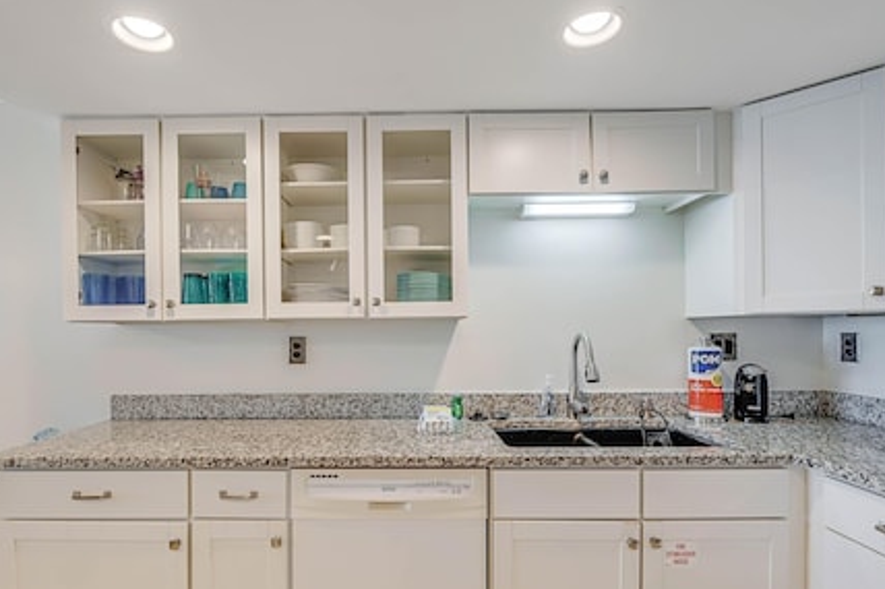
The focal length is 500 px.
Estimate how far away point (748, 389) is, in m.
2.05
